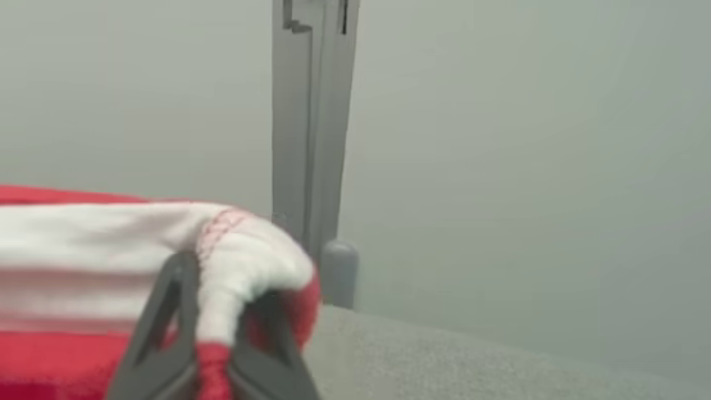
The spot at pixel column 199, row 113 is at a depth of 662 millimetres.
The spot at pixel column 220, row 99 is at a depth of 651 millimetres.
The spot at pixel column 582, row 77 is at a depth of 586 millimetres.
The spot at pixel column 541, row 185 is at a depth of 639 millimetres.
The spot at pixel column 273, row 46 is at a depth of 616 millimetres.
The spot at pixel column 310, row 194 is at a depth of 693 millimetres.
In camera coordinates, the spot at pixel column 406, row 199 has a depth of 672 millimetres.
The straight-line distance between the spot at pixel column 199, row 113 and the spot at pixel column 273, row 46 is 112 millimetres.
